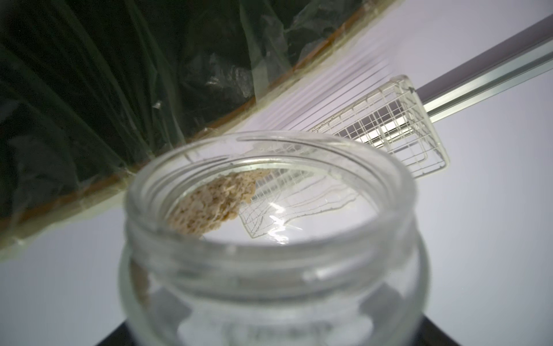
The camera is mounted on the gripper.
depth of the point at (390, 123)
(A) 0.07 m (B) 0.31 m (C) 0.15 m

(B) 0.31 m

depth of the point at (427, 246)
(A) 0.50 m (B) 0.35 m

(B) 0.35 m

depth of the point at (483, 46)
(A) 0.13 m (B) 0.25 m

(B) 0.25 m

